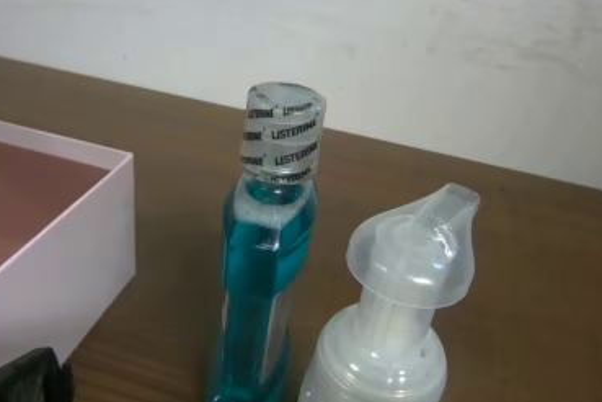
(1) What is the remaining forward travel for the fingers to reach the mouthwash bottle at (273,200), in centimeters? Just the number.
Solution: 12
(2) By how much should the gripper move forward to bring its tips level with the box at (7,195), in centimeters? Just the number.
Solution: 24
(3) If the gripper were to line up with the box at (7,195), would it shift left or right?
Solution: left
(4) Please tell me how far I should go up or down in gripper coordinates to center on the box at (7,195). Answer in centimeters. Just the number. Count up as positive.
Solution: -8
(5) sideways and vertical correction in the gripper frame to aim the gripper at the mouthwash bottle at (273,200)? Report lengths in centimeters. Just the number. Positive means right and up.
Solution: -2, -2
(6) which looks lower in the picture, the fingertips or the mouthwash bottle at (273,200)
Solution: the fingertips
